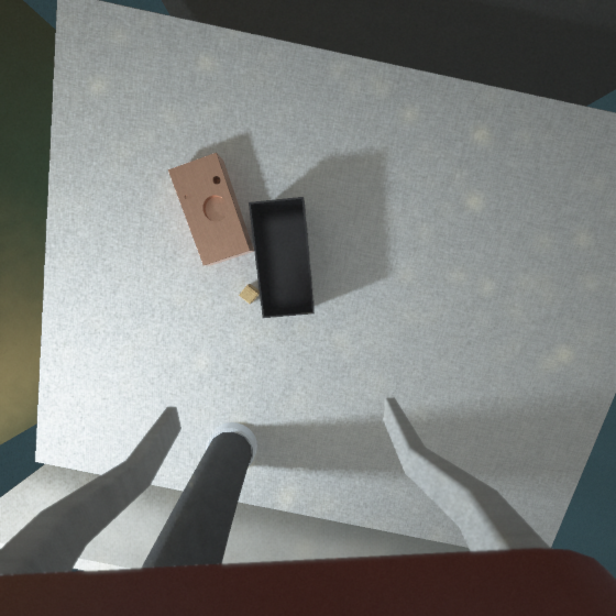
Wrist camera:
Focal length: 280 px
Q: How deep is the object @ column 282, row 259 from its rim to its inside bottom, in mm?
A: 67
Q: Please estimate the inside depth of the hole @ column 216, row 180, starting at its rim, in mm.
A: 23
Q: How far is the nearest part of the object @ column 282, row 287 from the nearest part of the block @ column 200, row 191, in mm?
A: 14
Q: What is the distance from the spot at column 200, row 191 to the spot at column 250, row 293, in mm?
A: 167
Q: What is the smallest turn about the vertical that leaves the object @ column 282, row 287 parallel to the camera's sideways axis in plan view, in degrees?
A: 85
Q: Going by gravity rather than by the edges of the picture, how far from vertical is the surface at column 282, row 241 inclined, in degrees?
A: 90
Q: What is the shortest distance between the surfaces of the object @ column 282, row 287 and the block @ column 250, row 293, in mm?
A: 12
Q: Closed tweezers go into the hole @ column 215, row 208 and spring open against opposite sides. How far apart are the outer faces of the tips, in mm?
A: 38
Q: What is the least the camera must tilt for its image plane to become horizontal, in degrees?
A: 9
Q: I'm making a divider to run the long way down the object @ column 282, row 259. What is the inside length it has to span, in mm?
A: 158
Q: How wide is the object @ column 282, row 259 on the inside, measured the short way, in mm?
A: 71
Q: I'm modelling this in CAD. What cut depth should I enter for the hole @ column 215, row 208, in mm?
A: 10
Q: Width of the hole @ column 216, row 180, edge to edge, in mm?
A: 12
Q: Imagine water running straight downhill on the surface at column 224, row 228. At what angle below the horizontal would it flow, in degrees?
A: 0
